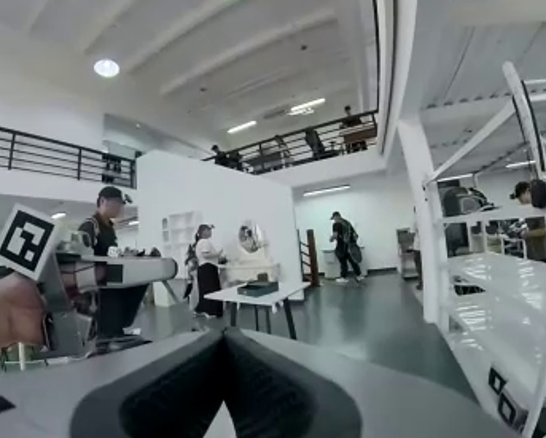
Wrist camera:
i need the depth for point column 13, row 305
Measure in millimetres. Maybe 148 millimetres.
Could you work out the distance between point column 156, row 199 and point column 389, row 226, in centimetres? Roughly 552.5 centimetres in a straight line.
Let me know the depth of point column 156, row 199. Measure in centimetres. 505.3 centimetres.
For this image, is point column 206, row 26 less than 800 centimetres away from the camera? Yes
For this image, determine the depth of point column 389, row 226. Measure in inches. I'd say 225.1 inches.
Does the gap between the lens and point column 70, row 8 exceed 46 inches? Yes
